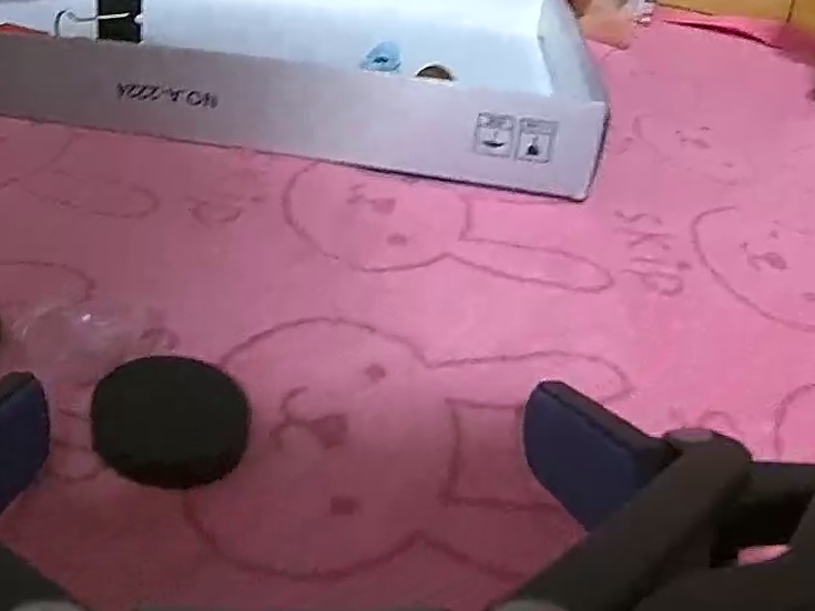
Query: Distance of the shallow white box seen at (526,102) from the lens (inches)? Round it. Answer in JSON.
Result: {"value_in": 10}
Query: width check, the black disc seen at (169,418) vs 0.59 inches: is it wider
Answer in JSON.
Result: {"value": true}
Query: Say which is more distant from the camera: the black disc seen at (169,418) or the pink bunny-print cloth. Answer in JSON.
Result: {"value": "pink bunny-print cloth"}
